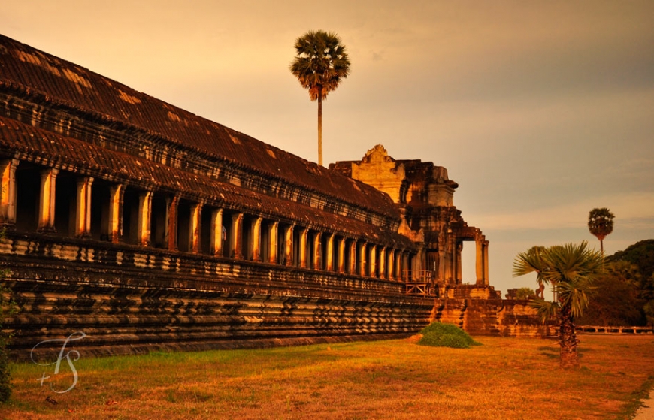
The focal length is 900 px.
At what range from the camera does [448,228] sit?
185ft

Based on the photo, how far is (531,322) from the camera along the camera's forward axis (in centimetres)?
5000

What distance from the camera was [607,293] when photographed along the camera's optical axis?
75938mm

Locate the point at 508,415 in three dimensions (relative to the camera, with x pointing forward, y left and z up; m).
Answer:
(14.56, -2.92, -3.30)

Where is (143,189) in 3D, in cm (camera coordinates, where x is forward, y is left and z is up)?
(2580, 524, 58)

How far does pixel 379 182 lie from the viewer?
184 feet

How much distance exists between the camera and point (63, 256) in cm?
2147

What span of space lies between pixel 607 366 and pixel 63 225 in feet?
55.1

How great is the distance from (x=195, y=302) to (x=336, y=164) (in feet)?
112

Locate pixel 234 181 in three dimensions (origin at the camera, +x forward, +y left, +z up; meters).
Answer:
(32.69, 3.33, 1.03)

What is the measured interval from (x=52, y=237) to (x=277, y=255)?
14.2 m

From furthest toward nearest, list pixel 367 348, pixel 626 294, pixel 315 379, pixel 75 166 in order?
pixel 626 294 → pixel 367 348 → pixel 75 166 → pixel 315 379

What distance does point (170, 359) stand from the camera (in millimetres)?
21531

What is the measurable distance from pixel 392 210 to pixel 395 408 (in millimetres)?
37427

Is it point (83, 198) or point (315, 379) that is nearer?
point (315, 379)

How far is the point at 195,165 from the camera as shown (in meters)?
30.0

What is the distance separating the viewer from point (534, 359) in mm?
29562

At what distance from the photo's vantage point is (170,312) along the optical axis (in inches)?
993

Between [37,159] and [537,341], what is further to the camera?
[537,341]

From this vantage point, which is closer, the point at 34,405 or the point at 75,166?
the point at 34,405

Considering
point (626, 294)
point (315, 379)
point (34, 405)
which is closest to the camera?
point (34, 405)

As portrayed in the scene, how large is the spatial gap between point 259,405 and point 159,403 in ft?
5.26

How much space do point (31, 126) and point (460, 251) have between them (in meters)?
40.8
